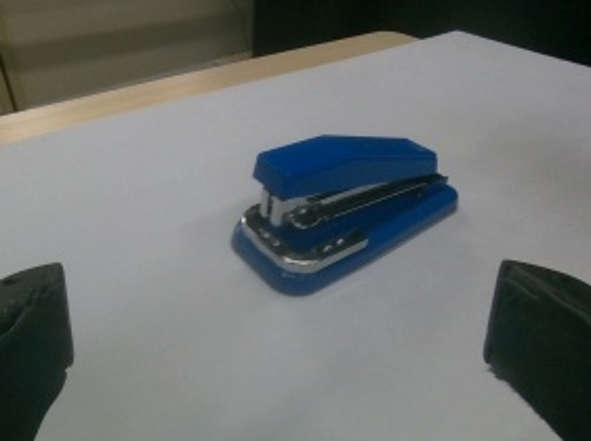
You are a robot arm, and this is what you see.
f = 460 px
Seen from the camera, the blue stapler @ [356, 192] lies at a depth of 23.3 centimetres.
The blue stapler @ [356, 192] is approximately 6.9 centimetres in width.
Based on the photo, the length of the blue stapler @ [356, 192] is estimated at 11.8 centimetres.
